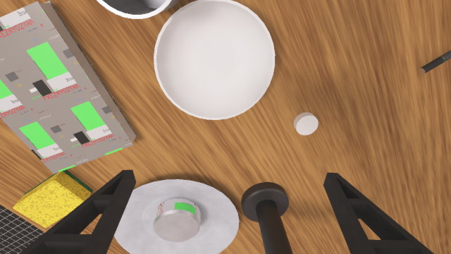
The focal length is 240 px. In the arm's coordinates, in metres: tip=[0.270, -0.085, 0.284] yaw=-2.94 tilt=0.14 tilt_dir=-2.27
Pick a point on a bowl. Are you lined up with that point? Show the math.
Bowl: pixel (214, 58)
Going straight down, the gripper lands at: (211, 57)
Offset right in the image ~ 0.005 m
Offset up in the image ~ -0.002 m
Image right, in the arm's axes = (cos(yaw), sin(yaw)) = (cos(-2.94), sin(-2.94)) = (-0.980, -0.200)
Image up, in the arm's axes = (-sin(yaw), cos(yaw)) = (0.200, -0.980)
Move = offset right * image right + offset up * image up = 0.005 * (-0.980, -0.200) + (-0.002) * (0.200, -0.980) = (-0.005, 0.001) m
Target = tip + move = (0.270, -0.085) + (-0.005, 0.001) = (0.265, -0.084) m
Length of the move = sqrt((-0.005)**2 + 0.001**2) = 0.005 m
Lined up (within 0.02 m)? 0.005 < 0.02, so yes
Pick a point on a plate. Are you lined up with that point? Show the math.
Plate: pixel (156, 193)
Going straight down, the gripper lands at: (211, 57)
Offset right in the image ~ -0.103 m
Offset up in the image ~ -0.236 m
Image right, in the arm's axes = (cos(yaw), sin(yaw)) = (cos(-2.94), sin(-2.94)) = (-0.980, -0.200)
Image up, in the arm's axes = (-sin(yaw), cos(yaw)) = (0.200, -0.980)
Move = offset right * image right + offset up * image up = -0.103 * (-0.980, -0.200) + (-0.236) * (0.200, -0.980) = (0.054, 0.252) m
Target = tip + move = (0.270, -0.085) + (0.054, 0.252) = (0.324, 0.167) m
Length of the move = sqrt(0.054**2 + 0.252**2) = 0.258 m
Lined up (within 0.02 m)? 0.258 >= 0.02, so no
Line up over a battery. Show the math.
Battery: pixel (436, 62)
Going straight down, the gripper lands at: (211, 57)
Offset right in the image ~ 0.330 m
Offset up in the image ~ -0.011 m
Image right, in the arm's axes = (cos(yaw), sin(yaw)) = (cos(-2.94), sin(-2.94)) = (-0.980, -0.200)
Image up, in the arm's axes = (-sin(yaw), cos(yaw)) = (0.200, -0.980)
Move = offset right * image right + offset up * image up = 0.330 * (-0.980, -0.200) + (-0.011) * (0.200, -0.980) = (-0.326, -0.055) m
Target = tip + move = (0.270, -0.085) + (-0.326, -0.055) = (-0.056, -0.140) m
Length of the move = sqrt((-0.326)**2 + (-0.055)**2) = 0.331 m
Lined up before the move (within 0.02 m)? 0.331 >= 0.02, so no
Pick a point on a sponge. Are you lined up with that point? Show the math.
Sponge: pixel (53, 198)
Going straight down, the gripper lands at: (211, 57)
Offset right in the image ~ -0.258 m
Offset up in the image ~ -0.212 m
Image right, in the arm's axes = (cos(yaw), sin(yaw)) = (cos(-2.94), sin(-2.94)) = (-0.980, -0.200)
Image up, in the arm's axes = (-sin(yaw), cos(yaw)) = (0.200, -0.980)
Move = offset right * image right + offset up * image up = -0.258 * (-0.980, -0.200) + (-0.212) * (0.200, -0.980) = (0.210, 0.259) m
Target = tip + move = (0.270, -0.085) + (0.210, 0.259) = (0.480, 0.174) m
Length of the move = sqrt(0.210**2 + 0.259**2) = 0.333 m
Lined up (within 0.02 m)? 0.333 >= 0.02, so no
